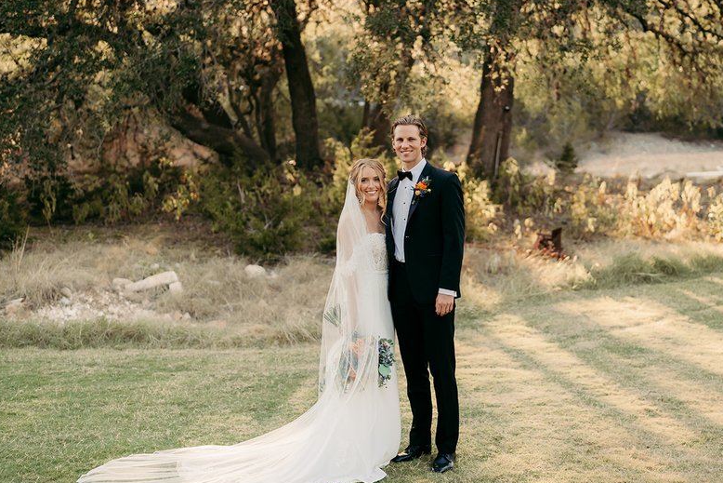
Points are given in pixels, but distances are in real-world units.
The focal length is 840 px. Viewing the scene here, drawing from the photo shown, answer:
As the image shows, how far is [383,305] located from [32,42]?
25.7ft

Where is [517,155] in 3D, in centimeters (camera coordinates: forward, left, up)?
(2531, -472, 259)

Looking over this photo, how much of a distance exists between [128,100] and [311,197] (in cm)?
301

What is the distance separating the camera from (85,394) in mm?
5792

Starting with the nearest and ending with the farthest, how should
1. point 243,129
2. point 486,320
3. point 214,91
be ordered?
point 486,320 < point 214,91 < point 243,129

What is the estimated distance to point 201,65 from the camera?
993 cm

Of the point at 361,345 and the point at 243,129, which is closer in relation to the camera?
the point at 361,345

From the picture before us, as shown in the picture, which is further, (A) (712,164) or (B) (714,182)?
(A) (712,164)

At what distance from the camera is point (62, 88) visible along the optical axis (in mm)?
9739

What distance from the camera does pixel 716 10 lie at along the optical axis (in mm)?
13191

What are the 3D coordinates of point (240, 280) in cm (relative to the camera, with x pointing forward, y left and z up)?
(935, 134, -43)

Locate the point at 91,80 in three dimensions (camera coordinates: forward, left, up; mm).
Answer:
(9862, 3144, 1874)

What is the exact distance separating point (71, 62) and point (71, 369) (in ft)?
15.2

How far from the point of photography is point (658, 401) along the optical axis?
5.54m

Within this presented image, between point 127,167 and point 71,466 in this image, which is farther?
point 127,167

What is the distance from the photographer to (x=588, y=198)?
13297 millimetres

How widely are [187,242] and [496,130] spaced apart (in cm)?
559

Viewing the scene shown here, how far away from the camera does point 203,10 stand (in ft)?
32.9

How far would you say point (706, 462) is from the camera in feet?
14.4

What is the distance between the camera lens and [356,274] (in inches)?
175

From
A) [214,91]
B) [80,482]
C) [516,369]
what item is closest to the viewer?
[80,482]

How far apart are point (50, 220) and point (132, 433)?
8239mm

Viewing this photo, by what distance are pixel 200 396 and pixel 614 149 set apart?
1067 inches
